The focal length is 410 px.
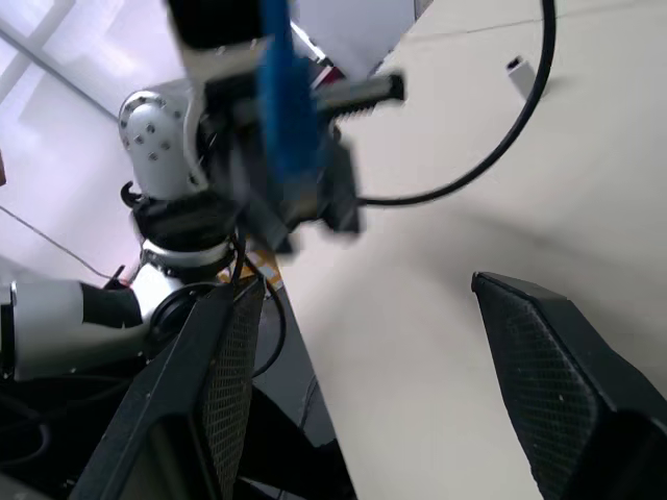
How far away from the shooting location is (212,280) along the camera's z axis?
31.5 cm

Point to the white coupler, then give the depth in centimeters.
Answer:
(517, 72), 32.8 centimeters

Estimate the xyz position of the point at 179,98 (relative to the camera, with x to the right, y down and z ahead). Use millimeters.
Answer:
(-81, -84, 225)

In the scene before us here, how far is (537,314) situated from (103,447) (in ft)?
0.236

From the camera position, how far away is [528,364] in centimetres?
7.4

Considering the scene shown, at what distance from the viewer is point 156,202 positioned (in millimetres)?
265

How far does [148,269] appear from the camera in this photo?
1.008 ft

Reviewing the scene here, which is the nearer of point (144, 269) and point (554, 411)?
point (554, 411)

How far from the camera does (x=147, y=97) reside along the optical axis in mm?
229

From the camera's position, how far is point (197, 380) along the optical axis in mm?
62

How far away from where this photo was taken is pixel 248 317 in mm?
85

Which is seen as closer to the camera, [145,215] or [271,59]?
[271,59]

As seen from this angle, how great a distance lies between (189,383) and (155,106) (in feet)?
0.682

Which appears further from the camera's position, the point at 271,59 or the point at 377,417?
the point at 377,417

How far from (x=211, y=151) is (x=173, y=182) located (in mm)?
42

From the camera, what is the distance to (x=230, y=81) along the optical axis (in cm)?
18.3

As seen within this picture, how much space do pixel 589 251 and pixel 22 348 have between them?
35.9 centimetres

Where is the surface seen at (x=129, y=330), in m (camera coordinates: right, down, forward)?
(-0.146, 0.060, 0.302)
